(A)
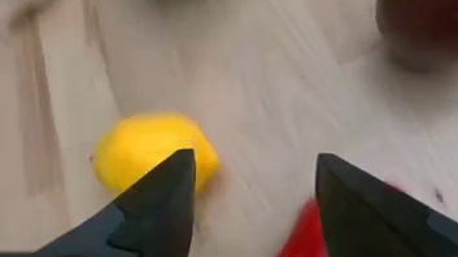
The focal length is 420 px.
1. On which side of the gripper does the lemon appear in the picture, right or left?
left
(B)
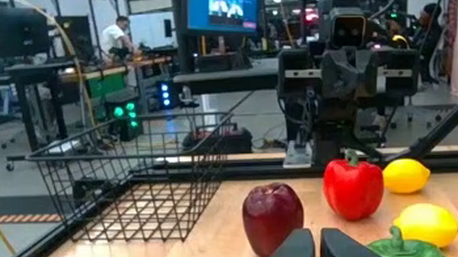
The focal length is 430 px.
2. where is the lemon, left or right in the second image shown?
right
